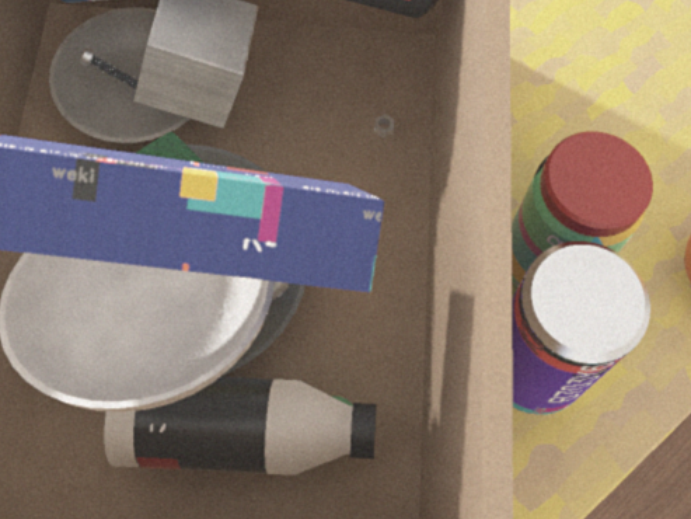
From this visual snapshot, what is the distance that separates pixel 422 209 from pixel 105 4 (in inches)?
10.76

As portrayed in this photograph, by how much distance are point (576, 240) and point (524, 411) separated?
0.12m

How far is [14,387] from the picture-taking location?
0.54 meters

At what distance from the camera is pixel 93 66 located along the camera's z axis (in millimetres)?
623

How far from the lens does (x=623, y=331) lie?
44.0 cm

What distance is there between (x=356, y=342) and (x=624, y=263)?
17.9 centimetres

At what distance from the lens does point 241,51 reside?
1.785 ft

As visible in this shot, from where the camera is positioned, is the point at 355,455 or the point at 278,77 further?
the point at 278,77

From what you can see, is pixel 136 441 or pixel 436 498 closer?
pixel 436 498

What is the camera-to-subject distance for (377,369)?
552mm

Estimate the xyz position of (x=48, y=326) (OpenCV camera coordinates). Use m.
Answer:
(-0.143, 0.032, 0.438)

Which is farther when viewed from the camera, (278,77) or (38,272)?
(278,77)

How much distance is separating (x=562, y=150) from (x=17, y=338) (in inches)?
11.57

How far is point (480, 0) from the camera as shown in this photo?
0.41 metres

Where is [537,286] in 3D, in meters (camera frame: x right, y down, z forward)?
(0.097, 0.014, 0.448)

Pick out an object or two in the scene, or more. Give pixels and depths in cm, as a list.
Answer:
- jar (582, 198): 47.3 cm
- bowl (125, 330): 44.5 cm
- bolt (107, 68): 60.8 cm
- box (161, 213): 34.1 cm

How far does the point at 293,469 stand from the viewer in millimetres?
476

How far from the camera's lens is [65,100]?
0.60 metres
